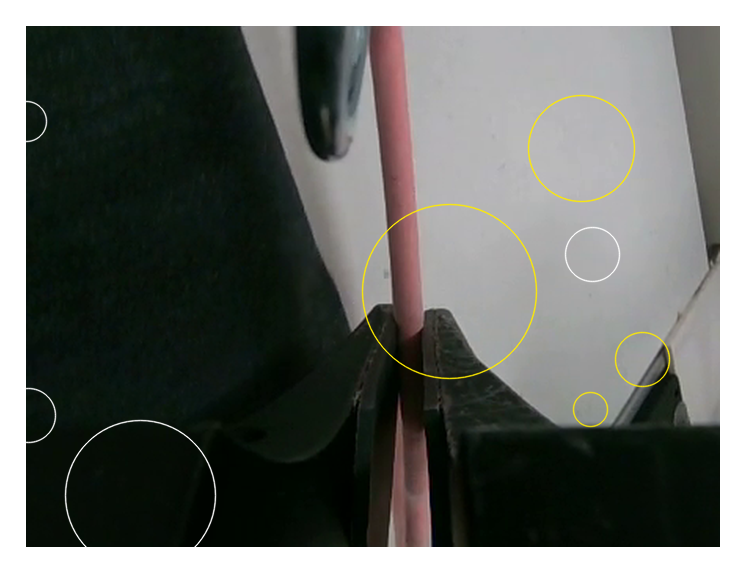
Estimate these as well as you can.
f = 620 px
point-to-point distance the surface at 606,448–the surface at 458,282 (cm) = 22.2
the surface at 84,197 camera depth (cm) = 12.4
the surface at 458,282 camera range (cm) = 25.3
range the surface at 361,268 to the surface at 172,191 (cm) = 8.8
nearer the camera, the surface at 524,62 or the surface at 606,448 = surface at 606,448
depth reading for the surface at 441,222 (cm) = 24.5
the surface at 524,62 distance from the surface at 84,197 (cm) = 23.0
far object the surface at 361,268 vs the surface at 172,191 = surface at 361,268
